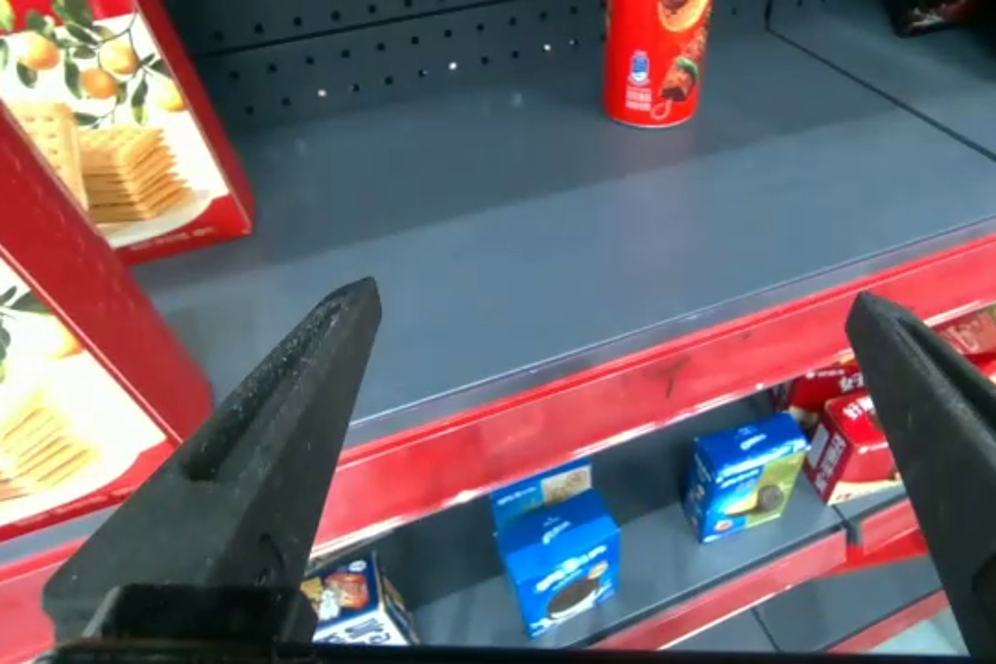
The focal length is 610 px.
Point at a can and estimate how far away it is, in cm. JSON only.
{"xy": [653, 59], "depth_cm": 37.0}
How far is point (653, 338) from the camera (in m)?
0.273
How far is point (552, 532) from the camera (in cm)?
50.8
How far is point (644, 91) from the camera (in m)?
0.386
